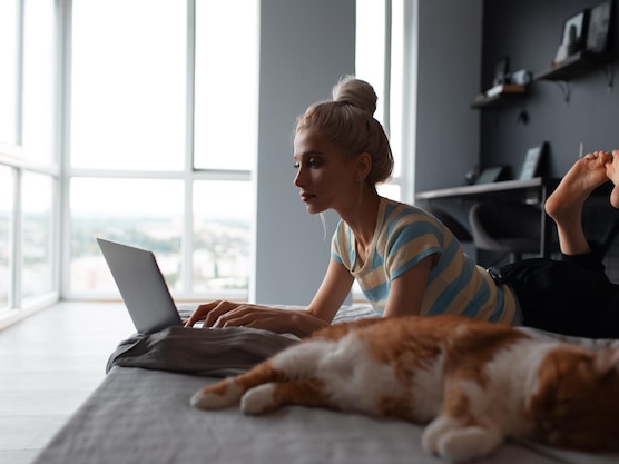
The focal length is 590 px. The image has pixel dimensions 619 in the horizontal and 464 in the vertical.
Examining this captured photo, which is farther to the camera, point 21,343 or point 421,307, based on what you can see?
point 21,343

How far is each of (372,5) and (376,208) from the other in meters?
4.25

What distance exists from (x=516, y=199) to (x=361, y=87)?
3087 mm

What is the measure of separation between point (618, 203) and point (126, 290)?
160 centimetres

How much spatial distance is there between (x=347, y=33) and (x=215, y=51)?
1613mm

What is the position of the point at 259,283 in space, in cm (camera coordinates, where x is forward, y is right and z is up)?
(419, -35, -36)

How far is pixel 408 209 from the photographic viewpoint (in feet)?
4.98

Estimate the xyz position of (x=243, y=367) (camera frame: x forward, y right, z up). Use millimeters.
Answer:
(1144, -129, -264)

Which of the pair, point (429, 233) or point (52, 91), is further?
point (52, 91)

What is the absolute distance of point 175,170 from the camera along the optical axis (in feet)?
17.4

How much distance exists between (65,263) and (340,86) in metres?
4.25

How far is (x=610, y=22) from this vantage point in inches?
136

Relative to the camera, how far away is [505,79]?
15.2 feet

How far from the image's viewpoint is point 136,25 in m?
5.30

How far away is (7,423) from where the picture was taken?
6.84ft

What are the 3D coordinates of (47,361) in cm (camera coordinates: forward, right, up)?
(304, -135, -66)

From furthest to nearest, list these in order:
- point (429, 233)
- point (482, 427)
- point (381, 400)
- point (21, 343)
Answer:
point (21, 343)
point (429, 233)
point (381, 400)
point (482, 427)

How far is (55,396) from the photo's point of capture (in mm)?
2450

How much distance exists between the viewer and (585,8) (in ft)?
12.4

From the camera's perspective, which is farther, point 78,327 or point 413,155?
point 413,155

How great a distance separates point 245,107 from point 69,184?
1.71 m

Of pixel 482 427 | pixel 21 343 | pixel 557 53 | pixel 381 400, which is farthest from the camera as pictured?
pixel 557 53

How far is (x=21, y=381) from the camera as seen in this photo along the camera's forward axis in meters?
2.66
